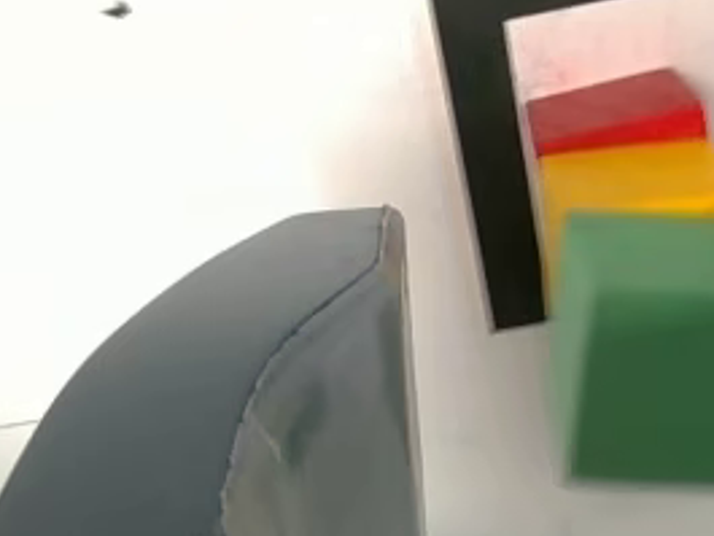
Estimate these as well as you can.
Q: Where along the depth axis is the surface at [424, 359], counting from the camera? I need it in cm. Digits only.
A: 31.3
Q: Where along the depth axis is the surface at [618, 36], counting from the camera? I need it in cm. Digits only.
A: 27.4
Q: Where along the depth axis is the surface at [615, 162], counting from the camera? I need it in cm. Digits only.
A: 24.0
